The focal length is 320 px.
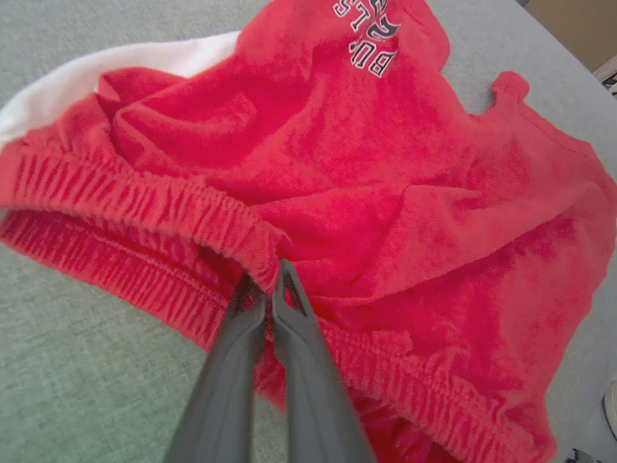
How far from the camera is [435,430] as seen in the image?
11.7 cm

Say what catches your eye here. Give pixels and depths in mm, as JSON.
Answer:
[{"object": "gathered waistband", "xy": [141, 199], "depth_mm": 100}]

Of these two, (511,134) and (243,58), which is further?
(511,134)

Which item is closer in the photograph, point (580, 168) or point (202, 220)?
point (202, 220)

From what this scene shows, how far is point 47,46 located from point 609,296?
36.9cm

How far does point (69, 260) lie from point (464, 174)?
202 mm

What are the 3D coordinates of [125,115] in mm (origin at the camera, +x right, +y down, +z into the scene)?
(-72, -45, 116)

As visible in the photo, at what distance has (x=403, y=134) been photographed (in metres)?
0.187

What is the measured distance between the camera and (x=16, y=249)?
96mm

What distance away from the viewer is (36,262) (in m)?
0.098

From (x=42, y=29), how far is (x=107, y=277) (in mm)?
137

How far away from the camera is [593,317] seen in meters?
0.213

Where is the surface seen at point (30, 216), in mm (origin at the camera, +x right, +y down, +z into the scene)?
(-93, -5, 97)

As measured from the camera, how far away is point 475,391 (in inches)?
5.28

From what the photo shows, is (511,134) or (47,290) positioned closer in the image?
(47,290)

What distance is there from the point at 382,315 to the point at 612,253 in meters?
0.202

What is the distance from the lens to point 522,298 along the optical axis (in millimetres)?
174

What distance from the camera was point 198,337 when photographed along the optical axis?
10.5 cm
